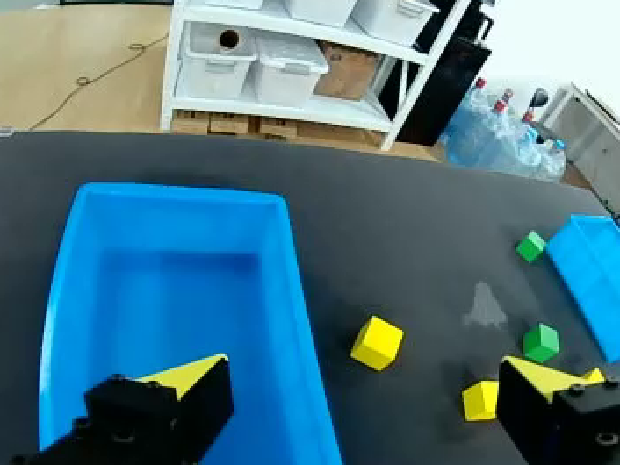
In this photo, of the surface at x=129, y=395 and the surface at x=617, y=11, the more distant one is the surface at x=617, y=11.
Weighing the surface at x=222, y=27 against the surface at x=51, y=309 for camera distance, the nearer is the surface at x=51, y=309.
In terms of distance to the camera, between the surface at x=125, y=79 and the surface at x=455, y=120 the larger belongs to the surface at x=455, y=120.
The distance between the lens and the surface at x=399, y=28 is 1.4 m.
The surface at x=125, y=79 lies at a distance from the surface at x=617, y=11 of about 3.4 m.
